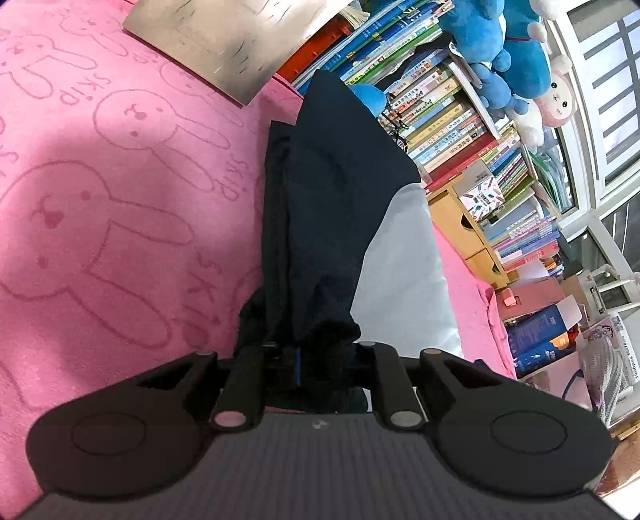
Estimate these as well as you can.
Query: Looking at this photo, is the spot at column 238, row 101 farther from the camera than the spot at column 433, row 61? Yes or no?
Result: no
Query: Checking: how far is the spot at column 534, row 259 from my camera right now (cm)?
Result: 76.8
Query: Does the spot at column 226, row 395 lie farther from the camera than the spot at column 231, row 171? Yes or no?
Result: no
